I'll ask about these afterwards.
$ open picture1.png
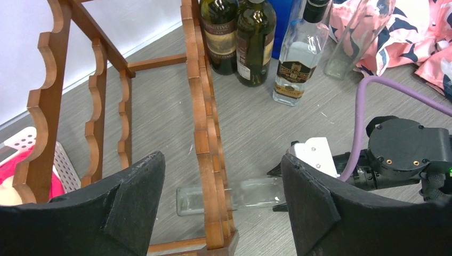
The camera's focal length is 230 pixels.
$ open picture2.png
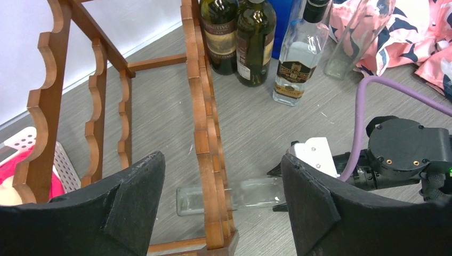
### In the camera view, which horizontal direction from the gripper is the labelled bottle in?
right

